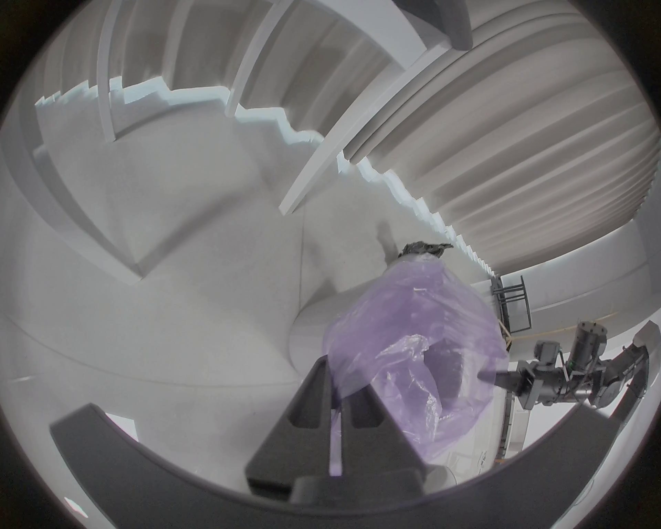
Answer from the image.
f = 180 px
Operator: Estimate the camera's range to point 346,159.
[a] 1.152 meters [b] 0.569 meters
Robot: b
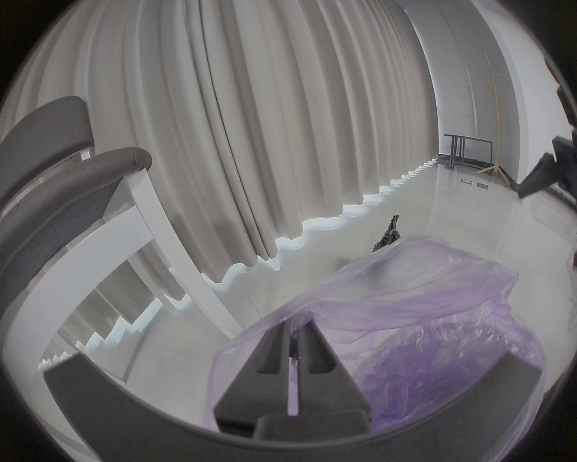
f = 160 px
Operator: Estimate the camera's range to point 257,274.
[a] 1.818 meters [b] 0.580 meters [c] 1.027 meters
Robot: b
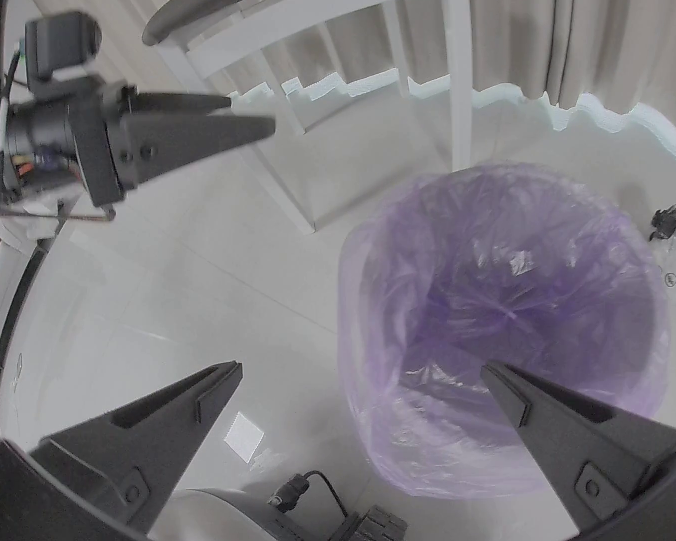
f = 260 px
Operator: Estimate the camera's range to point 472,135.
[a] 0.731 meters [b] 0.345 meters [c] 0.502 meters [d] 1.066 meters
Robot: c
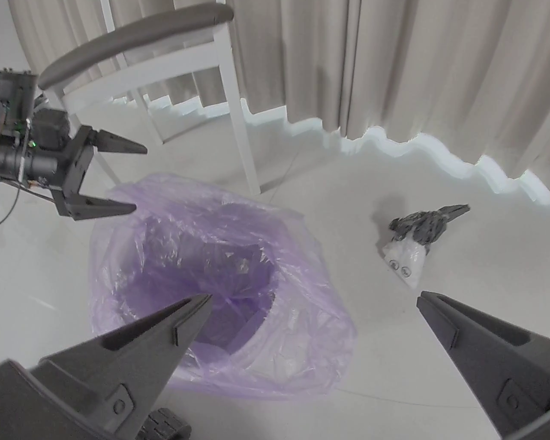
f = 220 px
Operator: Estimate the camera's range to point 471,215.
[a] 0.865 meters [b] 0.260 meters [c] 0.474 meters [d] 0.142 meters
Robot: c
